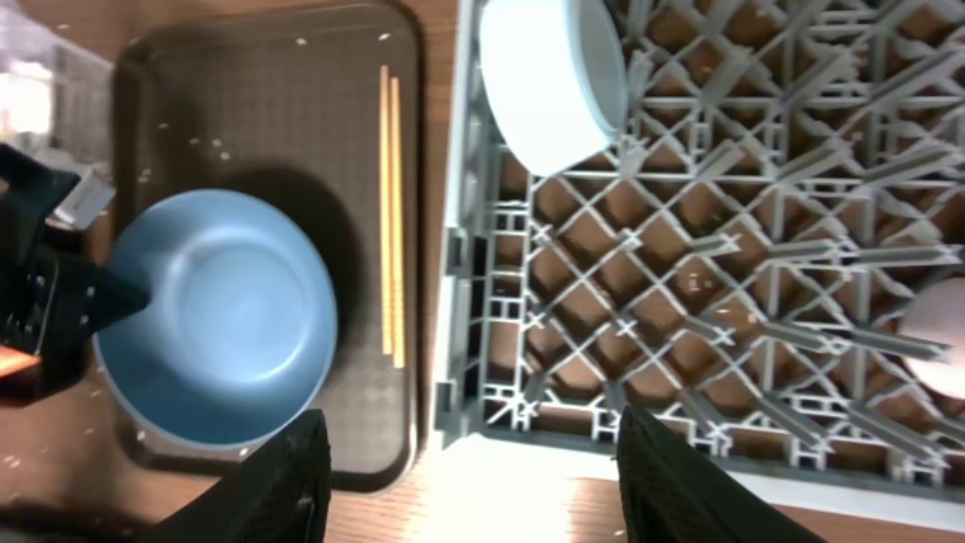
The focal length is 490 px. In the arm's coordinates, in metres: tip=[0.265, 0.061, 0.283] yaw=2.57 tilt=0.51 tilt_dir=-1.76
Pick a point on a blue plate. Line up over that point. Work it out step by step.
Blue plate: pixel (216, 361)
Spot straight below the gripper: (555, 331)
Gap right in the image ≈ -0.297 m
Gap up in the image ≈ -0.035 m
Image right, in the arm's axes = (cos(yaw), sin(yaw)) = (cos(2.57), sin(2.57)) = (-0.841, 0.541)
Image up, in the arm's axes = (-sin(yaw), cos(yaw)) = (-0.541, -0.841)
Move = gap right · image right + gap up · image up = -0.297 · (-0.841, 0.541) + (-0.035) · (-0.541, -0.841) = (0.269, -0.131) m
Goal = tip + move = (0.265, 0.061) + (0.269, -0.131) = (0.534, -0.070) m
Distance to move = √(0.269² + (-0.131)²) = 0.299 m
Lined up before moving (within 0.02 m)? 0.299 ≥ 0.02, so no
